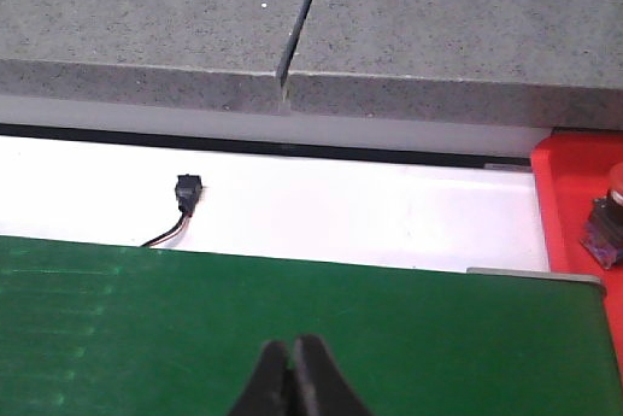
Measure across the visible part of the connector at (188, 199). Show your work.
Physical size ≈ 3.7 cm
Endpoints: (188, 175), (188, 216)
Size in pixels = 216 - 175 = 41 px
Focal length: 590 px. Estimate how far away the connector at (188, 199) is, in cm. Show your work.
Distance = focal length * physical size / size in pixels = 590 * 3.7 / 41 = 53.2 cm
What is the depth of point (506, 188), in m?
0.50
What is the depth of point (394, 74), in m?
0.46
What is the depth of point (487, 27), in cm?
50.0
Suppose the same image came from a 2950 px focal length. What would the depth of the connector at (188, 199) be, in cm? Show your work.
Distance = focal length * physical size / size in pixels = 2950 * 3.7 / 41 = 266.2 cm
